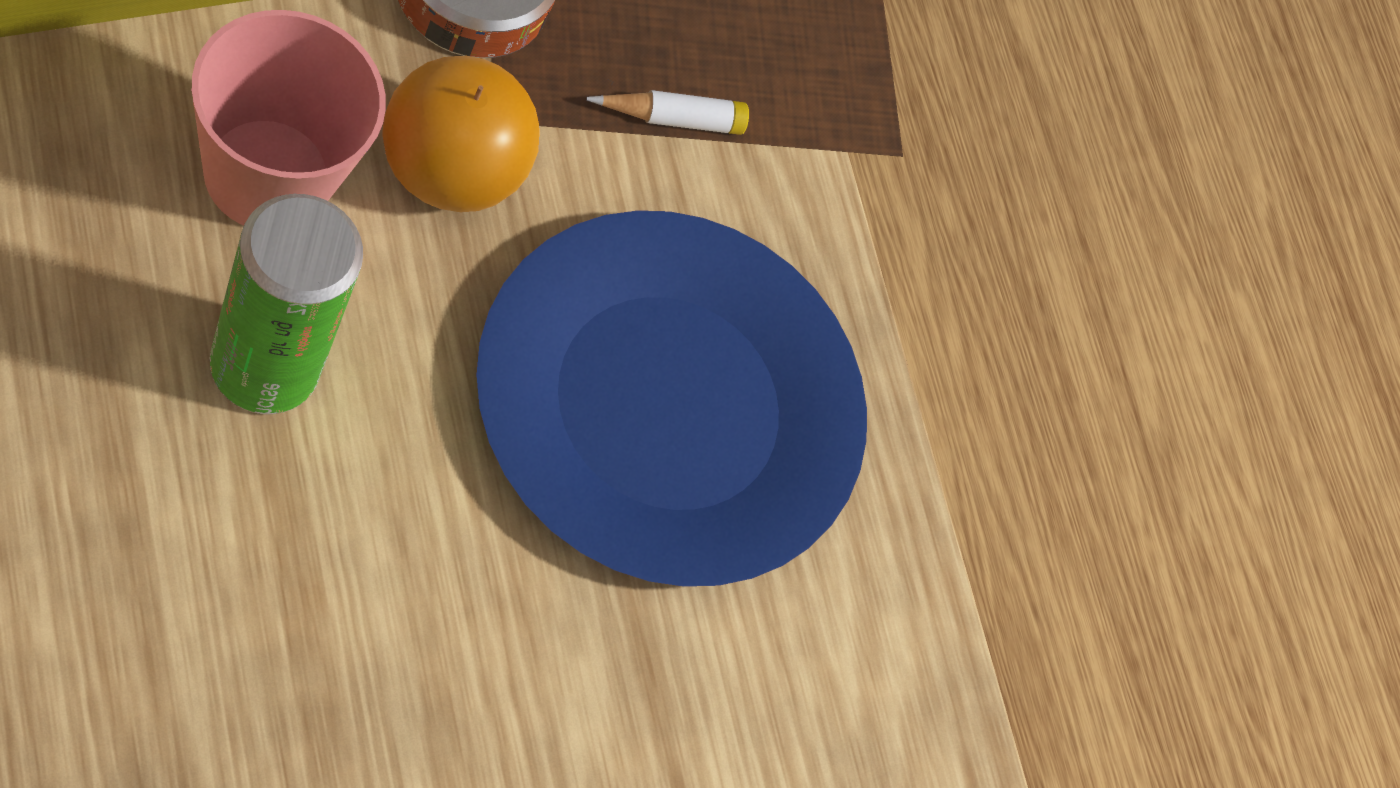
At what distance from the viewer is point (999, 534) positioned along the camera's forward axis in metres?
2.24

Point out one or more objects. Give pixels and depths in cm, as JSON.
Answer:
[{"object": "cup", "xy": [282, 108], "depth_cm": 111.7}, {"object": "marker", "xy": [680, 110], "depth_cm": 118.7}]

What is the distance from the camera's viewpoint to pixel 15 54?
1.10 m

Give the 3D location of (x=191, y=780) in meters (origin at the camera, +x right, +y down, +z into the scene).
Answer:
(-0.226, 0.172, 0.990)

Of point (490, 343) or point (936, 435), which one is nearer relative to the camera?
point (490, 343)

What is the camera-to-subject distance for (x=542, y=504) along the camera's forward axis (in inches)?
42.36

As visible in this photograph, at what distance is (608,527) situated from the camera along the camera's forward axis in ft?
3.56

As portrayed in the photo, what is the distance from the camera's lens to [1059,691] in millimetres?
2191

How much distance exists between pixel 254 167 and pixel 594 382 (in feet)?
0.68

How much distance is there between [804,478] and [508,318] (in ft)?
0.56

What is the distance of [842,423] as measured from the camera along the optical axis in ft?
3.76

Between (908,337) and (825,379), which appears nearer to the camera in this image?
(825,379)

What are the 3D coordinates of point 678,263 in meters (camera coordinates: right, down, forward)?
(-0.011, -0.068, 1.157)

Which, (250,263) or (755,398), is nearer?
(250,263)

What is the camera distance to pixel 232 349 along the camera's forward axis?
3.337 feet

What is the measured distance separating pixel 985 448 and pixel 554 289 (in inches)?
47.59

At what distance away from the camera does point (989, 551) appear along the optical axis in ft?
7.31

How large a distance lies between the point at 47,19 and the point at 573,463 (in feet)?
1.12
